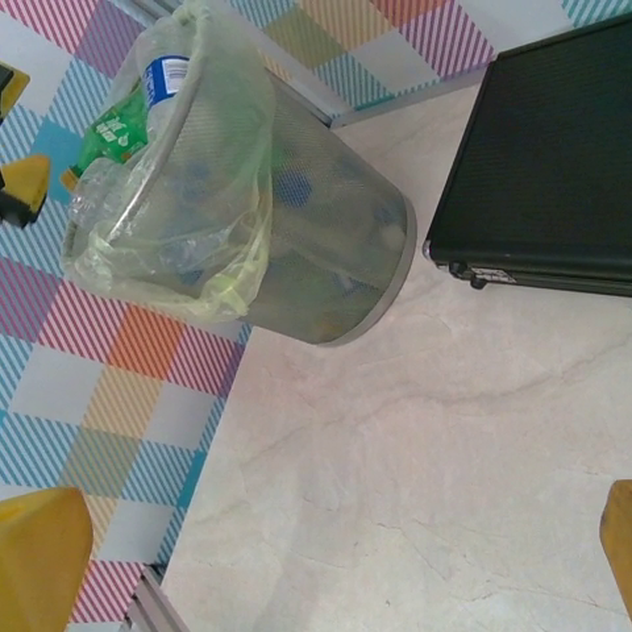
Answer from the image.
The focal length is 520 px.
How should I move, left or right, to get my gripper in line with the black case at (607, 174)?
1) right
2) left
1)
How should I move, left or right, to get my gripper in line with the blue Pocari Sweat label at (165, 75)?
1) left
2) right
1)
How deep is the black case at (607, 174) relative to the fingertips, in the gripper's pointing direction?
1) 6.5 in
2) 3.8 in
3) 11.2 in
3)
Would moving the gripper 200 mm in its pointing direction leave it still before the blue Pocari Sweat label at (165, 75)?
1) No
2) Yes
2)
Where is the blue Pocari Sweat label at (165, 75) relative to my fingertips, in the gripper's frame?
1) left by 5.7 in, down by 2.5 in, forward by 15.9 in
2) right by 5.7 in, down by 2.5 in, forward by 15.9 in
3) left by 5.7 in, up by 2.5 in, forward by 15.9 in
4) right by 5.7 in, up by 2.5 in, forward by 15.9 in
3)
